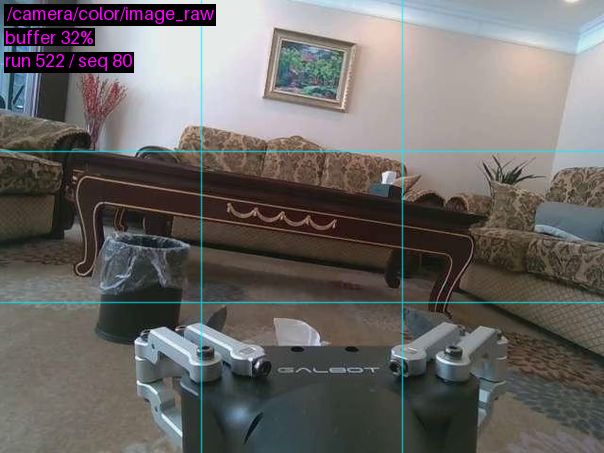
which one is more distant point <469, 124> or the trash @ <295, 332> Point <469, 124>
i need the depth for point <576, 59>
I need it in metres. About 3.62m
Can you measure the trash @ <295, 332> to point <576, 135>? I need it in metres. About 3.81m
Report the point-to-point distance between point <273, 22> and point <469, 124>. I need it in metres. About 2.13m
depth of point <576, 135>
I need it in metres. About 3.48m
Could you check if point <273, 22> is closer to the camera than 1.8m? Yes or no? No
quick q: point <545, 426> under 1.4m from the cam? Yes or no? Yes
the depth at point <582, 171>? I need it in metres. About 2.35m
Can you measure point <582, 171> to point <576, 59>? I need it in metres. About 2.03m
